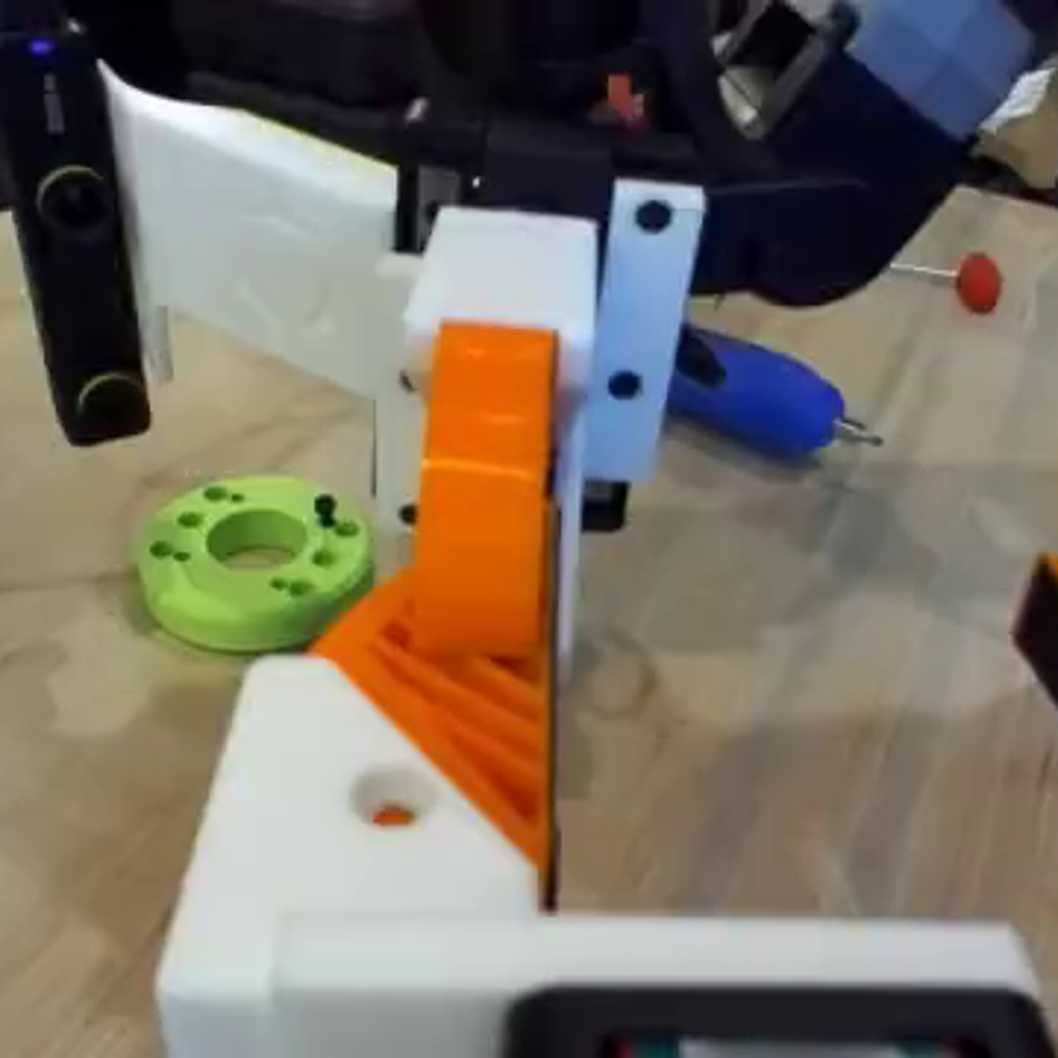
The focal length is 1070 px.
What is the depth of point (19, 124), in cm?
26.5
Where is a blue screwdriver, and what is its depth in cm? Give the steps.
Location: (756, 392)
Opposite edges: (754, 447), (794, 359)
Apparent size = √((794 − 754)² + (447 − 359)²) = 97 px
Real size ≈ 4.6 cm
Depth = focal length × real size / apparent size = 1070 × 4.6 / 97 = 50.7 cm
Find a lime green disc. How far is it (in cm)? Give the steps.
Location: (254, 553)
Opposite edges: (136, 564), (371, 564)
Apparent size = 371 − 136 = 235 px
Real size ≈ 8.6 cm
Depth = focal length × real size / apparent size = 1070 × 8.6 / 235 = 39.2 cm
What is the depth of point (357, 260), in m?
0.254
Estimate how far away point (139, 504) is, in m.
0.456
